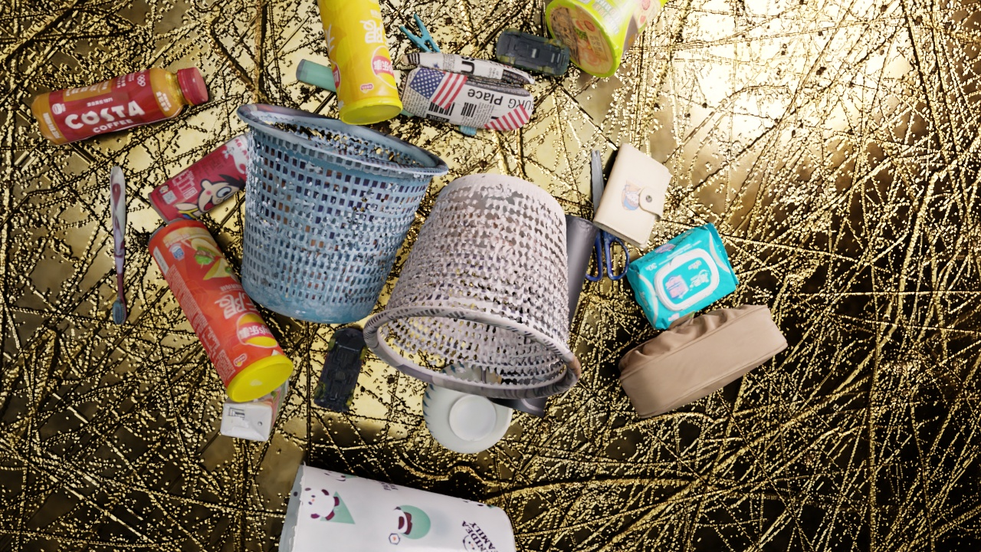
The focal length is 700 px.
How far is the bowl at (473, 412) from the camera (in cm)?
88.5
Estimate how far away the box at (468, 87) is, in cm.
83.6
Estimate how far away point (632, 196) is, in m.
0.883
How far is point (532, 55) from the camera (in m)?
0.844
